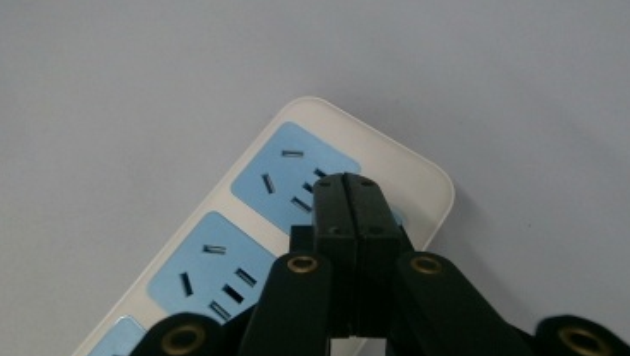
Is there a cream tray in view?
Nope
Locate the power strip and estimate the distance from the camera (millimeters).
[285, 202], 126mm
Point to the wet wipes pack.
Can't see any wet wipes pack
